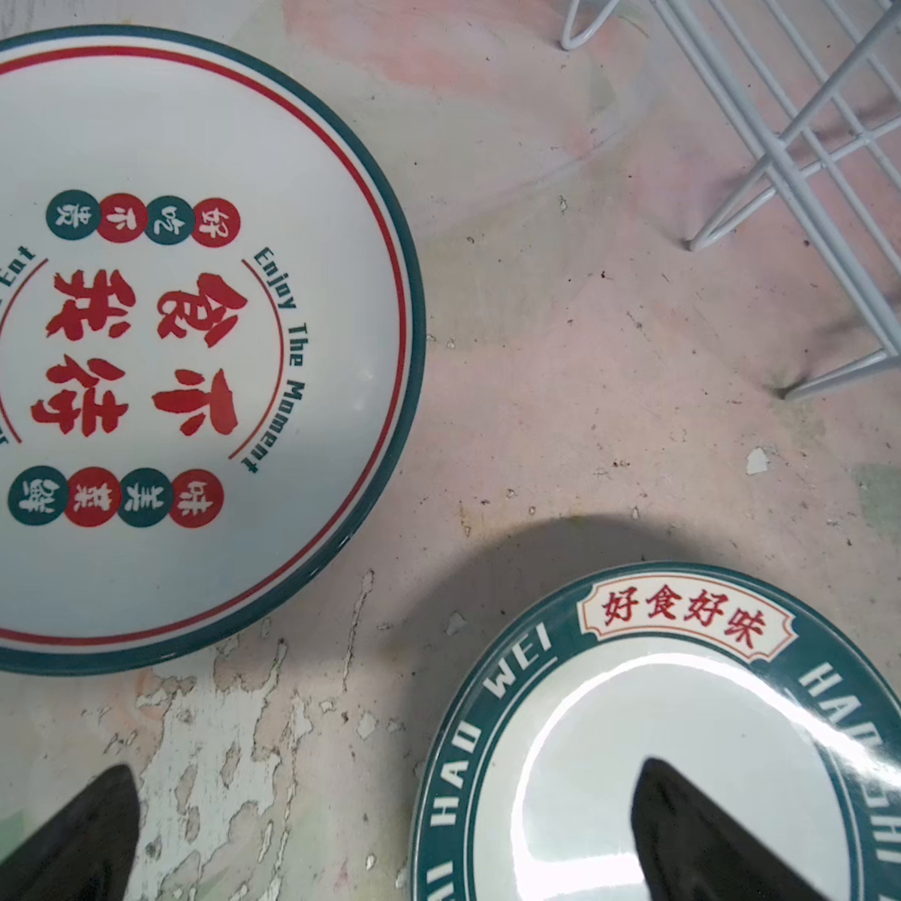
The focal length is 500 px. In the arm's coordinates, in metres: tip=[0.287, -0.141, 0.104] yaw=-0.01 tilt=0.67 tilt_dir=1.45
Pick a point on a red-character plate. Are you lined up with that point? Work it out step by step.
Red-character plate: pixel (79, 429)
Going straight down, the gripper lands at: (353, 694)
Gap right in the image ≈ -0.094 m
Gap up in the image ≈ 0.084 m
Image right, in the arm's axes = (cos(yaw), sin(yaw)) = (cos(-0.01), sin(-0.01)) = (1.000, -0.010)
Image up, in the arm's axes = (-sin(yaw), cos(yaw)) = (0.010, 1.000)
Move = gap right × image right + gap up × image up = -0.094 × (1.000, -0.010) + 0.084 × (0.010, 1.000) = (-0.093, 0.085) m
New position = tip + move = (0.287, -0.141) + (-0.093, 0.085) = (0.194, -0.056) m
Length of the move = √((-0.093)² + 0.085²) = 0.126 m
Lined up (within 0.02 m)? 0.126 ≥ 0.02, so no
